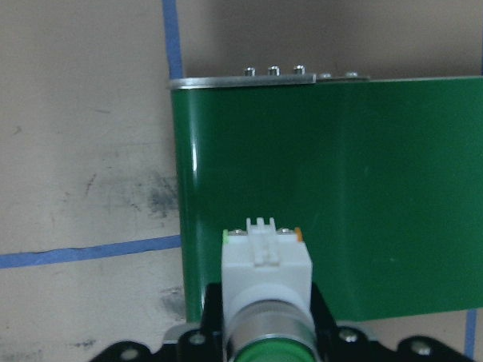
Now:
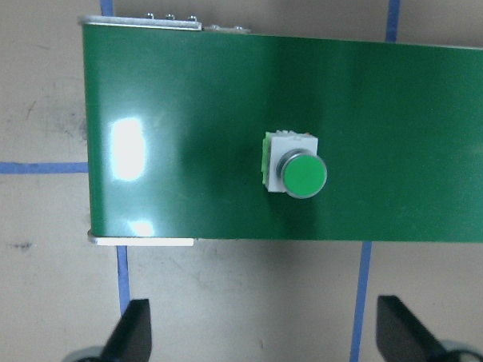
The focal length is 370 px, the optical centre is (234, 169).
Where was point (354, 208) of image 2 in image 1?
out of view
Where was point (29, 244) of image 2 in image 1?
[92, 340]
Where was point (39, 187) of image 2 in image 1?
[103, 273]
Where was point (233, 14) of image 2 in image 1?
[316, 55]
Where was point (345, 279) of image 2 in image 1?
[452, 336]
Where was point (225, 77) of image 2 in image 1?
[345, 134]
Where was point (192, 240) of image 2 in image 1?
hidden
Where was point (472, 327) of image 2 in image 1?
out of view
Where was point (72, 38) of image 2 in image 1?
[136, 98]
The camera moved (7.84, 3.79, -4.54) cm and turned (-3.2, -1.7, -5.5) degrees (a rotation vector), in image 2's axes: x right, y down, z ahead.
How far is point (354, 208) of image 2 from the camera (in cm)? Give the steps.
Same point in image 1: out of view, so can't triangulate
Estimated depth ≈ 28.5 cm
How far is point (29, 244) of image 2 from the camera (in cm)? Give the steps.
Same point in image 1: (92, 340)
Lens distortion: small
With the camera's turn undone = (92, 340) rotated by (3.2, 1.7, 5.5) degrees = (93, 301)
Disparity in x = 93 - 29 = 64 px
Pixels from centre = 93 - 234 = -141 px
Depth = (focal length × move right - pixels from centre × move ahead) / disparity = (370 × 7.84 - (-141) × (-4.54)) / 64 = (2900.8 - 640.14) / 64 = 2260.66 / 64 = 35.3 cm
